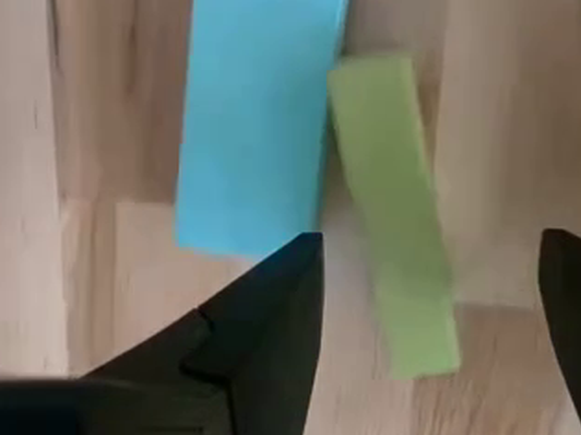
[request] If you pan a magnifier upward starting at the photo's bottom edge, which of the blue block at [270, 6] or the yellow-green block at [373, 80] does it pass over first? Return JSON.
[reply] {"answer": "the yellow-green block"}
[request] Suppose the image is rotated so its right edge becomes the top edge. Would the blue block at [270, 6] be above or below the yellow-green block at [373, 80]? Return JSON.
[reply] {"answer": "below"}
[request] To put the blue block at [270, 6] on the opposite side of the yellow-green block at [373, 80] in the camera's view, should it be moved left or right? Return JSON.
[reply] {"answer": "right"}
